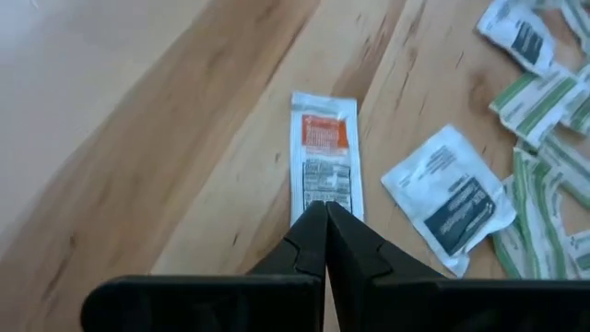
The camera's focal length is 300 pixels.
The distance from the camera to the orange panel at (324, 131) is 0.134 m.
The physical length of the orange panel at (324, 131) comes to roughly 0.021 m.
